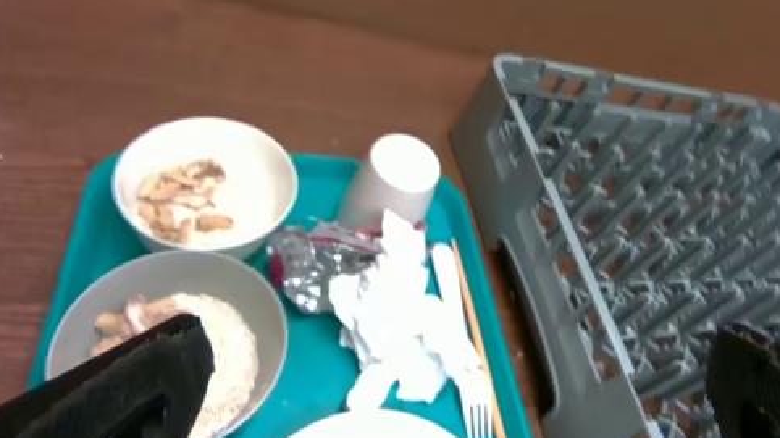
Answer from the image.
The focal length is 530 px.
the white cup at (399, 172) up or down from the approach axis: down
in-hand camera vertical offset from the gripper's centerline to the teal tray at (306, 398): 22.3 centimeters down
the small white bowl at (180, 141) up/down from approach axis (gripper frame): 9.4 centimeters down
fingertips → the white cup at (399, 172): 30.9 centimeters
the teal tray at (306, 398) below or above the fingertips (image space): below
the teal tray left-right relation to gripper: left
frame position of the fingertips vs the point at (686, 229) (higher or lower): lower
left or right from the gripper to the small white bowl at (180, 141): left
